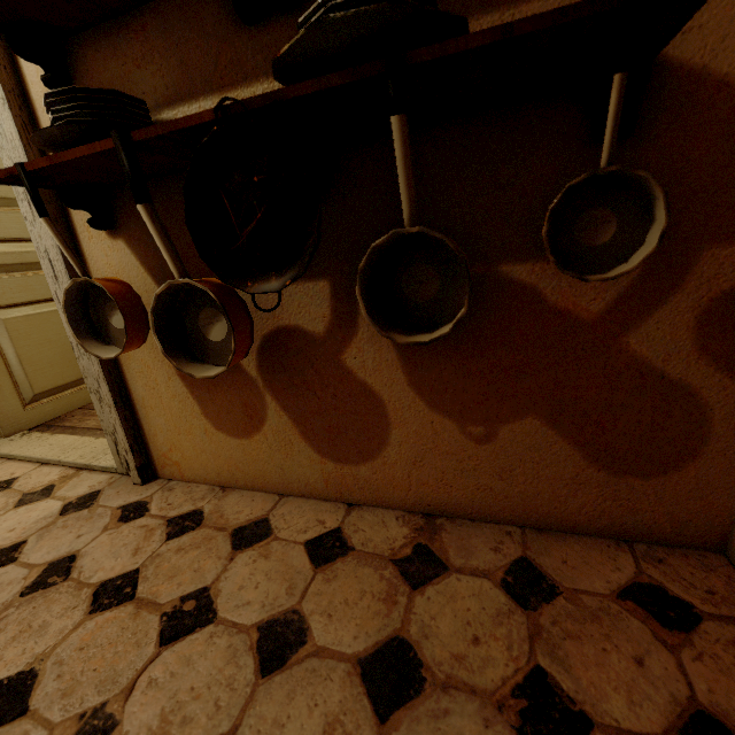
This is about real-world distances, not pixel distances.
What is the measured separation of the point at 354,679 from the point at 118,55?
5.58ft

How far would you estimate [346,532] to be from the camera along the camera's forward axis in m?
1.18

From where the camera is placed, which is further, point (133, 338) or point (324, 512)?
point (324, 512)

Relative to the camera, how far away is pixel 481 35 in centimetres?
55

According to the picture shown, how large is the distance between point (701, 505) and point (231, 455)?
147 cm

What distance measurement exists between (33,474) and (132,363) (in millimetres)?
931

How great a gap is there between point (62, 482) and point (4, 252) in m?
1.48

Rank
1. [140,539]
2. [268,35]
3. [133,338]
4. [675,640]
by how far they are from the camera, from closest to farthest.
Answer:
1. [675,640]
2. [268,35]
3. [133,338]
4. [140,539]

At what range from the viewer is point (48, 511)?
1.47 metres

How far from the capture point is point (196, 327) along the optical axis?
1.07 meters

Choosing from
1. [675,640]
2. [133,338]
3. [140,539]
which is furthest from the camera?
[140,539]

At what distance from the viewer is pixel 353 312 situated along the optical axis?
107cm

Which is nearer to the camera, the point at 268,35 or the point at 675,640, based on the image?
the point at 675,640

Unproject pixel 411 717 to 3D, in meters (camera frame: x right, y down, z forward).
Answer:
(0.09, 0.67, 0.71)

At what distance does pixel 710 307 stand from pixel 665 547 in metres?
0.66

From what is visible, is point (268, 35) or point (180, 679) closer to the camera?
point (180, 679)

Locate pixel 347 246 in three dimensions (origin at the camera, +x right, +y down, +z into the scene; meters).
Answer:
(-0.06, -0.33, 1.01)

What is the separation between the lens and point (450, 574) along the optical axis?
0.99m

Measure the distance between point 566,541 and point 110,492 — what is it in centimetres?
173

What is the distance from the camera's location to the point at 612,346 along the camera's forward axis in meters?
0.89

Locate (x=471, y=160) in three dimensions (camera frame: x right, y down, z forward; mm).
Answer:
(241, -481, 852)

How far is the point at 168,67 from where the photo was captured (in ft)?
3.29

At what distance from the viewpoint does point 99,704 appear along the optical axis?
79 cm
